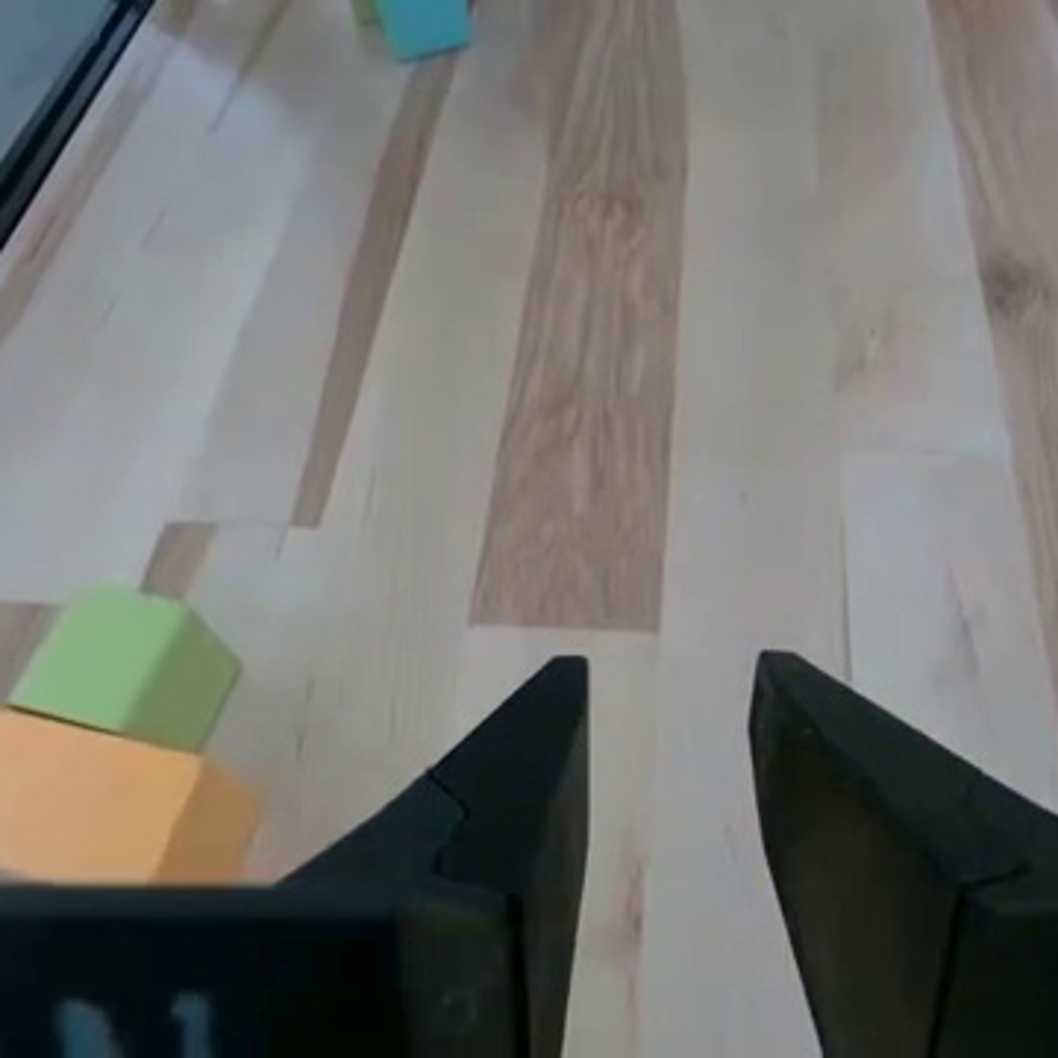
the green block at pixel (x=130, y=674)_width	1.5 inches.
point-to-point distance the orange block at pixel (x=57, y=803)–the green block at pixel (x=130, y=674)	1.1 inches.
